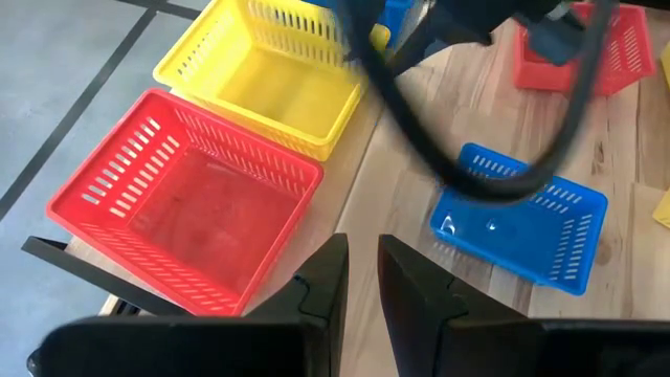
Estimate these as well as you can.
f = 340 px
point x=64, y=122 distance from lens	158.4cm
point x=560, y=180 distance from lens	35.5cm
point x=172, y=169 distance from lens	29.3cm
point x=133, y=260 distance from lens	22.2cm
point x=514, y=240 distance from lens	39.2cm
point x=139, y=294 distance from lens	22.1cm
